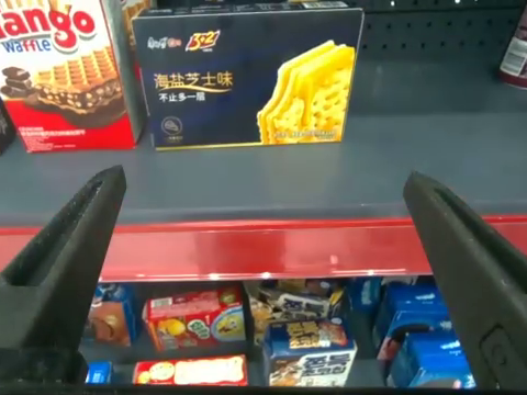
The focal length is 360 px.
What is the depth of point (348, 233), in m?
0.22
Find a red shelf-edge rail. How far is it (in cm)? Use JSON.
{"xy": [225, 250], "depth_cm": 22.5}
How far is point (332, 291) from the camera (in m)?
0.46
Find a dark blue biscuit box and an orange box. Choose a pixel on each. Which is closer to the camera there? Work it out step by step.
Dark blue biscuit box: at (310, 347), depth ≈ 39.8 cm
Orange box: at (193, 318), depth ≈ 51.5 cm
Compare the depths: 39.8 < 51.5
Answer: dark blue biscuit box
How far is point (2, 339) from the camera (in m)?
0.06
